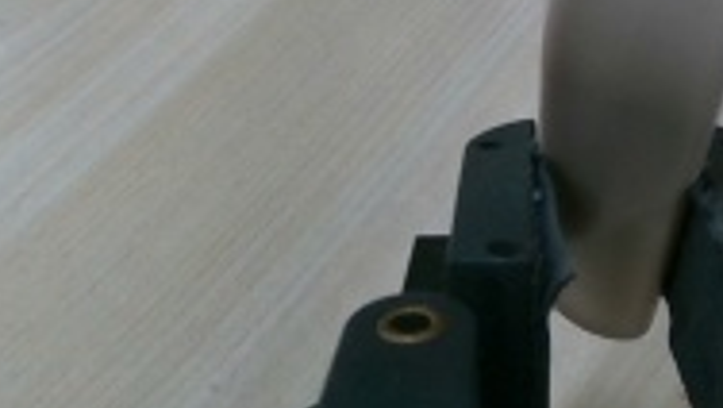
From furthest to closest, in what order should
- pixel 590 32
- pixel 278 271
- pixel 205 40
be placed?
pixel 205 40 → pixel 278 271 → pixel 590 32

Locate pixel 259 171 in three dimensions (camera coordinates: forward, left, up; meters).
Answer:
(0.172, 0.019, 0.007)

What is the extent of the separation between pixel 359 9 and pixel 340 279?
6.4cm

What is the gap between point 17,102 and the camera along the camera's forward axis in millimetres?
191

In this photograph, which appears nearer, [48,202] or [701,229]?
[701,229]

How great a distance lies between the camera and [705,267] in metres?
0.08

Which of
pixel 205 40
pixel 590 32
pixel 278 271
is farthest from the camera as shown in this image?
pixel 205 40

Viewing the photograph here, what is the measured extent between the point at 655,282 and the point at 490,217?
1.03 inches

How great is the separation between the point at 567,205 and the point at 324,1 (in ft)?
0.37

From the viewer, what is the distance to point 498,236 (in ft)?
0.26

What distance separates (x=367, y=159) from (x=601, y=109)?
0.09 metres

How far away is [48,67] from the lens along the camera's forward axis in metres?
0.20

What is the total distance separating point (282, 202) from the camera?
167 mm

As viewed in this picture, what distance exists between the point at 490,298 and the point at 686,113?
0.03 meters

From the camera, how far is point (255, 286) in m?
0.16

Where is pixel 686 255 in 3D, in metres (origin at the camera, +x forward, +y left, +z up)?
(0.088, -0.035, -0.006)

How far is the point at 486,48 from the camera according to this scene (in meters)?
0.18

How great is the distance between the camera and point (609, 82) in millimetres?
76

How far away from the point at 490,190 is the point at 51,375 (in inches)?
4.00

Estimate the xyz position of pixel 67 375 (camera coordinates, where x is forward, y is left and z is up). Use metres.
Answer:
(0.159, 0.049, -0.029)

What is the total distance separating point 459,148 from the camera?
0.543ft

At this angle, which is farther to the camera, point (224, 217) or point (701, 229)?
point (224, 217)

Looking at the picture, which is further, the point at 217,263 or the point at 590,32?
the point at 217,263
